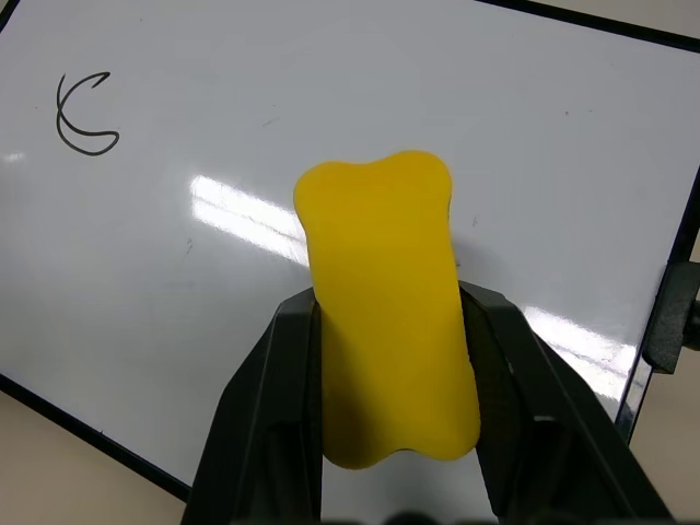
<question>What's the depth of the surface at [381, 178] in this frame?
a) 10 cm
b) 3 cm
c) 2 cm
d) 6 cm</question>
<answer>a</answer>
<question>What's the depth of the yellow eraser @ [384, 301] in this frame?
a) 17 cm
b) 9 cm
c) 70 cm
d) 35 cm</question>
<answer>b</answer>
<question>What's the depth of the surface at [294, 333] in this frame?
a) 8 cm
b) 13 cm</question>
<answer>a</answer>
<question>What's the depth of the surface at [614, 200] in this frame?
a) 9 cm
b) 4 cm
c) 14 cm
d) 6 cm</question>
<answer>c</answer>
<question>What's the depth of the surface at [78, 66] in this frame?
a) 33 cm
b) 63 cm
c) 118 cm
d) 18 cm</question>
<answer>d</answer>
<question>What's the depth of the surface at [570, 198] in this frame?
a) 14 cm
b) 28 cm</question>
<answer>a</answer>
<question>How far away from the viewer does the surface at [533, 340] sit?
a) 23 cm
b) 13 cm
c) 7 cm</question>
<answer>c</answer>
